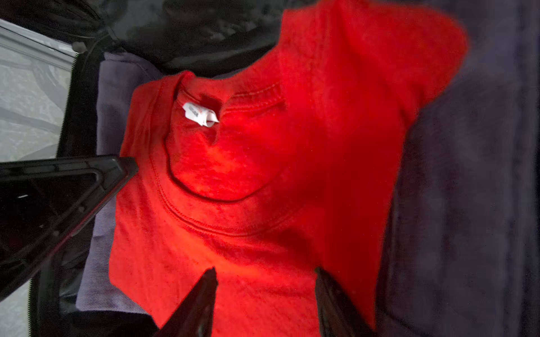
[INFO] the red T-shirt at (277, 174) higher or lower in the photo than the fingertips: higher
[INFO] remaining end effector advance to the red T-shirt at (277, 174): 1 inch
